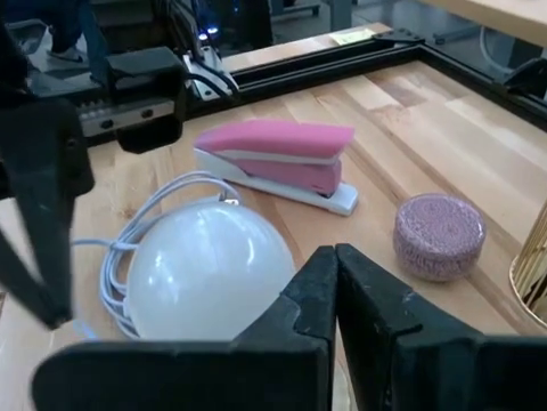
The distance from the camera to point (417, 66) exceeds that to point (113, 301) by 0.233 meters.
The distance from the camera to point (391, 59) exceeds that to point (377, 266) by 0.417 meters.
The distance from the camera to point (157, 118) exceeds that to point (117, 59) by 0.030 meters.
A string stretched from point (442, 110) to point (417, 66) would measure 0.122 meters.
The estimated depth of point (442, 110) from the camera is 0.413 meters.
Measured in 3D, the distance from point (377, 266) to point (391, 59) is 0.491 meters.
